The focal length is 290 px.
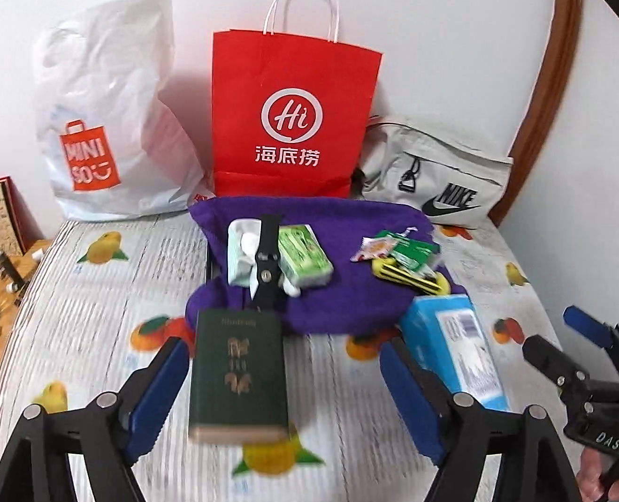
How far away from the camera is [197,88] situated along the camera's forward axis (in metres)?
0.411

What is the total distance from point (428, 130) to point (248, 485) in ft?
1.762

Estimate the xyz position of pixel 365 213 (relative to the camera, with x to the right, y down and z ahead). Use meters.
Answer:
(0.094, -0.062, 0.475)

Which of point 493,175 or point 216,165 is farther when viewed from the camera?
point 493,175

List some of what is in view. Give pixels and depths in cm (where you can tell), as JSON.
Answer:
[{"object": "fruit-print bedsheet", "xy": [101, 294], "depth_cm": 29.1}, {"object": "green tissue pack", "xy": [304, 258], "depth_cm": 31.3}, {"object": "white packet", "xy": [242, 252], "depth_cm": 31.9}, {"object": "purple fleece cloth", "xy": [336, 266]}]

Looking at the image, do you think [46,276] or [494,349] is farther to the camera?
[494,349]

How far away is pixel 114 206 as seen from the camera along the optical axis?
34.2 cm

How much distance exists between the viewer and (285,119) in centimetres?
37.6

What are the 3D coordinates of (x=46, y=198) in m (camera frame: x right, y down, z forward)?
(-0.619, -0.136, 0.465)

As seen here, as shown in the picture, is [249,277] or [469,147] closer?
[249,277]

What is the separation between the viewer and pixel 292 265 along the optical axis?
11.96 inches

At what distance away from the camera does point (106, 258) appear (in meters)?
0.328

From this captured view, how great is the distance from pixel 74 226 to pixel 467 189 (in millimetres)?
698

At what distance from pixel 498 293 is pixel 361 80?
0.417m

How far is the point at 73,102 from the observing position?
0.218 metres

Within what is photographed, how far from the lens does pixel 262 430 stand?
0.603 ft

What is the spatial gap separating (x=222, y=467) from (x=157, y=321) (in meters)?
0.175

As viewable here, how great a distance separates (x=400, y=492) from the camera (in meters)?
0.203
